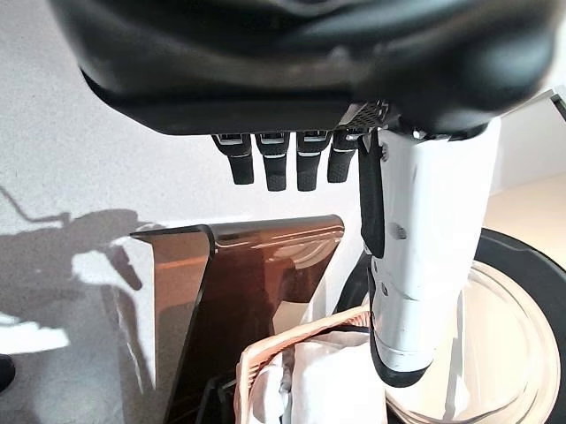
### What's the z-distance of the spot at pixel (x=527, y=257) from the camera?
Roughly 42.5 cm

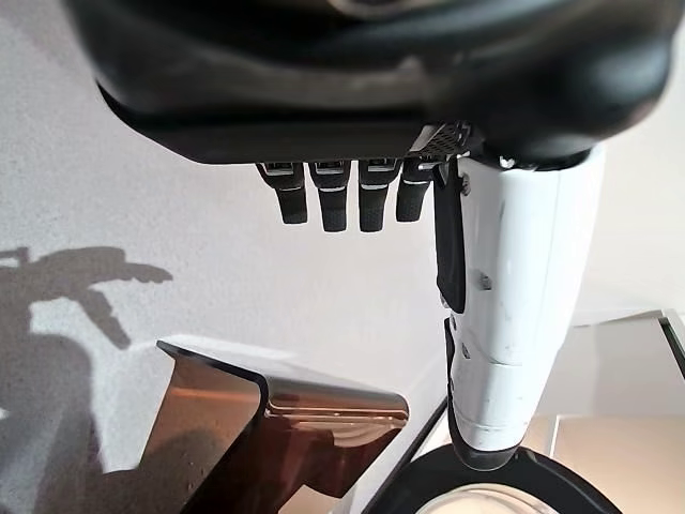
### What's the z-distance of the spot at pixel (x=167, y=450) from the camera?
Roughly 54.9 cm

